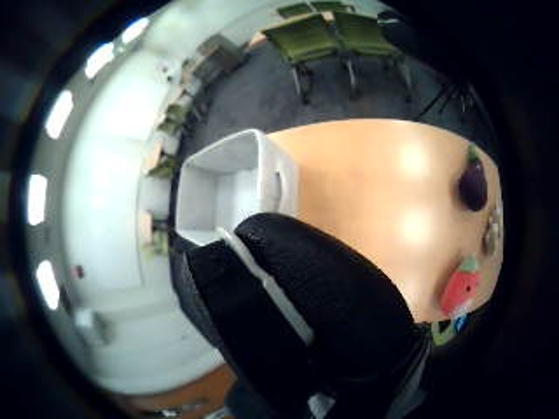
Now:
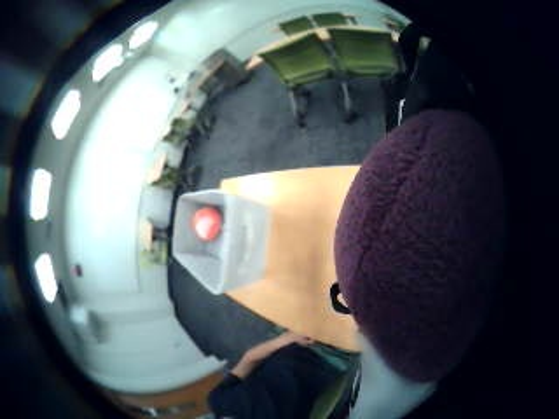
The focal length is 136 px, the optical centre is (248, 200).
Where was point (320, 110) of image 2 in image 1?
[323, 89]
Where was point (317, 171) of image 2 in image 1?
[345, 122]
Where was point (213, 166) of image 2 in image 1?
hidden
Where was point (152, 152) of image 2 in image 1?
[148, 141]
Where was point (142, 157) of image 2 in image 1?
[137, 147]
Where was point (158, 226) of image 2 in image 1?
[157, 217]
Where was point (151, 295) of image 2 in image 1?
[154, 289]
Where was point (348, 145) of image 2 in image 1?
hidden
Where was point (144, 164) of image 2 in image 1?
[140, 154]
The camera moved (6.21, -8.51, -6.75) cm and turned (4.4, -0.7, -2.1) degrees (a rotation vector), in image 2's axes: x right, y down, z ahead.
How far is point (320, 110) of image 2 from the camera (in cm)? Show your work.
In image 1: (323, 89)
Lens distortion: too large to triangulate
Depth by eye ≈ 112.6 cm
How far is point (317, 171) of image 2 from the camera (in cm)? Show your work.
In image 1: (345, 122)
Lens distortion: too large to triangulate
Depth by eye ≈ 32.9 cm
